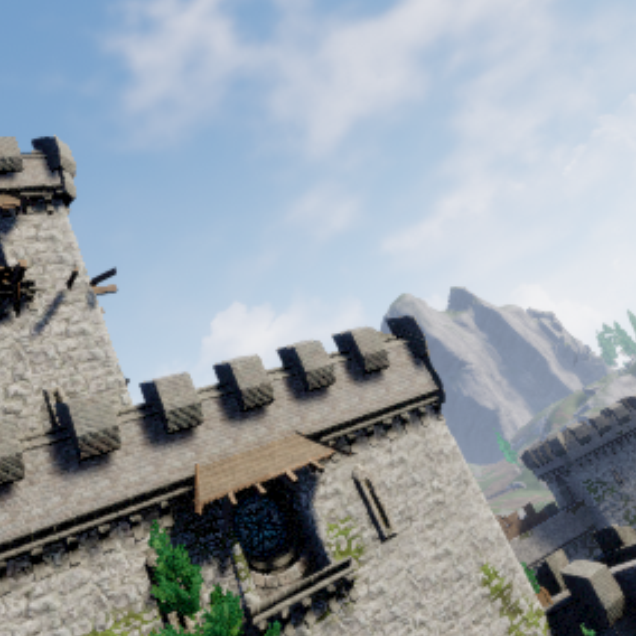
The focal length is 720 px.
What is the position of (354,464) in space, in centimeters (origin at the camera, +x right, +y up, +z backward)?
(139, -545, -2848)

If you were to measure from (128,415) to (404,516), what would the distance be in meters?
11.2

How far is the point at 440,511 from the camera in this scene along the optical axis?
29.4m

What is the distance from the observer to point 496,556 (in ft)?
97.5

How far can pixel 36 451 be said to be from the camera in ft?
73.9

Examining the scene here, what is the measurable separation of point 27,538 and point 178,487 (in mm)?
4756

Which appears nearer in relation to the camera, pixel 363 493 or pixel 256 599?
pixel 256 599

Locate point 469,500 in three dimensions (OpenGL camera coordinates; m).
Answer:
(6.12, -7.23, -30.40)

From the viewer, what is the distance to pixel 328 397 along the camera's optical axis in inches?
1136

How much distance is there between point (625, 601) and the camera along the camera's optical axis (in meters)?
30.1

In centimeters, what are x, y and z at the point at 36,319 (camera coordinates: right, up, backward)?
(-1199, 10, -3073)

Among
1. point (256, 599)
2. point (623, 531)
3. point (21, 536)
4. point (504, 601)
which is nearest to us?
point (21, 536)

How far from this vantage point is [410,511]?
28.7 meters

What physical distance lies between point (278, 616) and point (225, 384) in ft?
25.7

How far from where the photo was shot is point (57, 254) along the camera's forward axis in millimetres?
32619

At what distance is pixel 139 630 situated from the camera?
22088 millimetres

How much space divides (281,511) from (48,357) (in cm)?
1168

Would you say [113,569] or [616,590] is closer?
[113,569]

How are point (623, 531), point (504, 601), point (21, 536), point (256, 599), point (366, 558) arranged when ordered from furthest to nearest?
point (623, 531) > point (504, 601) > point (366, 558) > point (256, 599) > point (21, 536)

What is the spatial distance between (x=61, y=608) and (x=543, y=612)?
18269 millimetres

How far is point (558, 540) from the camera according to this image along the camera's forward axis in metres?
75.4

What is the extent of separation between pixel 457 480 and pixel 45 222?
21.6 m

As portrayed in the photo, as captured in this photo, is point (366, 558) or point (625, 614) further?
point (625, 614)
